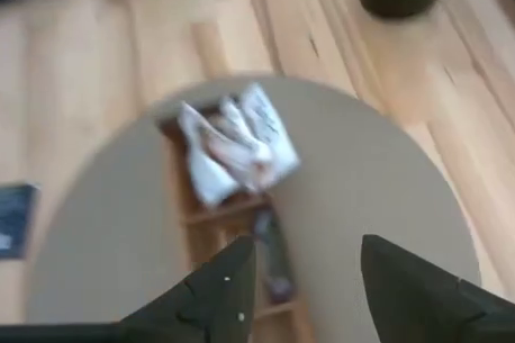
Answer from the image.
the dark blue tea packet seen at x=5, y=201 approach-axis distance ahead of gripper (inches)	9
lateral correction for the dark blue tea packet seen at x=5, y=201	left
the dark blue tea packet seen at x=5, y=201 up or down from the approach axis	down
